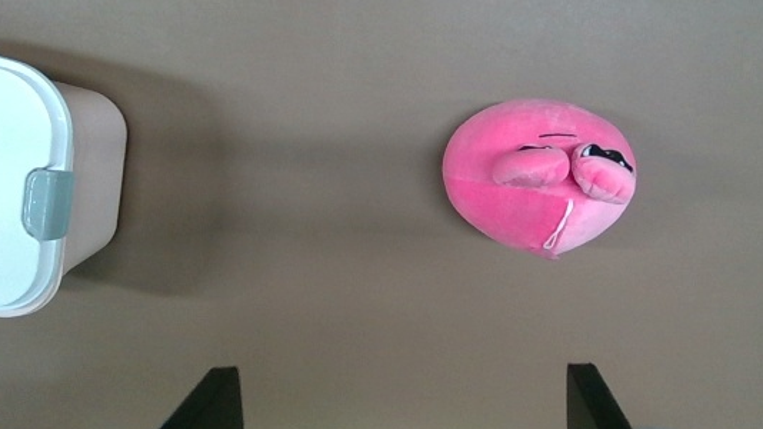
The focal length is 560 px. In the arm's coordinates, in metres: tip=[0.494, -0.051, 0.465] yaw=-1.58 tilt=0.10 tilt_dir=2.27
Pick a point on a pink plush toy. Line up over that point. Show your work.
Pink plush toy: at (540, 172)
Spot straight below the gripper: (456, 163)
Offset right in the image ≈ 0.070 m
Offset up in the image ≈ 0.011 m
Image right, in the arm's axes = (cos(yaw), sin(yaw)) = (cos(-1.58), sin(-1.58)) = (-0.009, -1.000)
Image up, in the arm's axes = (-sin(yaw), cos(yaw)) = (1.000, -0.009)
Move = offset right × image right + offset up × image up = 0.070 × (-0.009, -1.000) + 0.011 × (1.000, -0.009) = (0.010, -0.070) m
Target = tip + move = (0.494, -0.051) + (0.010, -0.070) = (0.504, -0.121) m
Distance to move = √(0.010² + (-0.070)²) = 0.071 m
Lined up already (within 0.02 m)? 0.071 ≥ 0.02, so no
